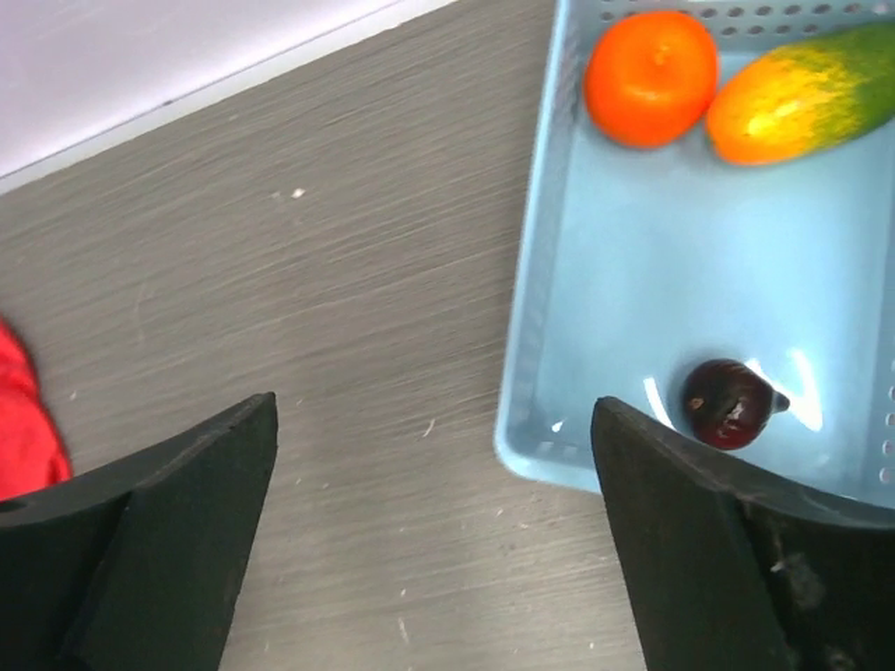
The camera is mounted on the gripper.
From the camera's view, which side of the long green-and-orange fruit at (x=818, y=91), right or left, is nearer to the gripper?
left

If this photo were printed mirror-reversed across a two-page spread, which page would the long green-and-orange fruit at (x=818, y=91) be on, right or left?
left

